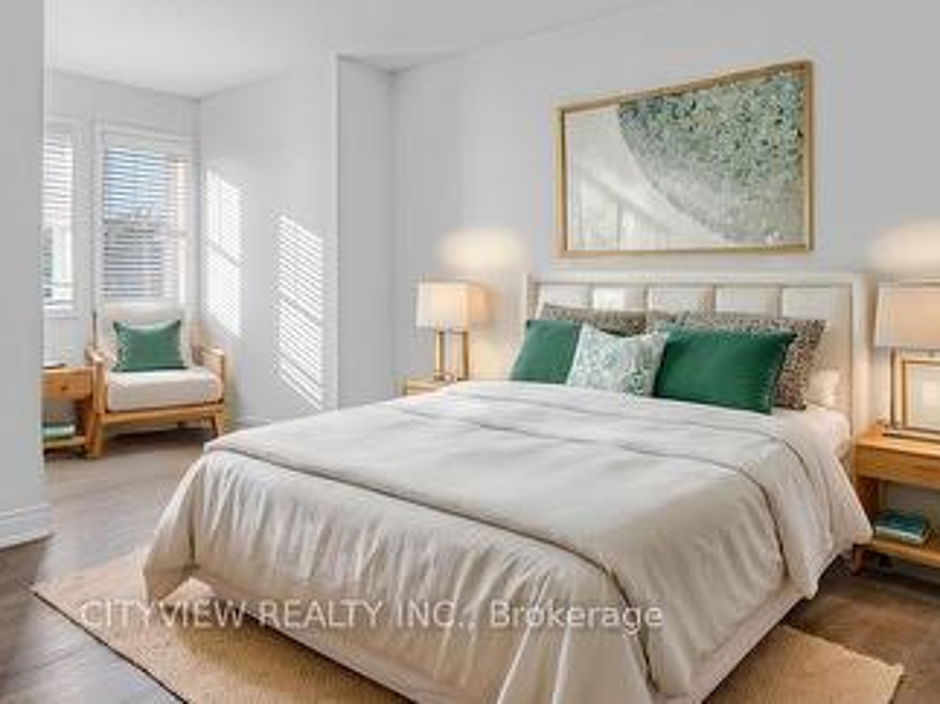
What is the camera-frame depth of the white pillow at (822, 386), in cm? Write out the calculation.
Opposite edges: (825, 368), (826, 408)
Real span parallel to the image plane ≈ 16.6 cm
Apparent span = √((826 - 825)² + (408 - 368)²) = 40 px
Focal length ≈ 720 px
Depth = focal length · real span / apparent span = 720 · 16.6 / 40 = 298.8 cm
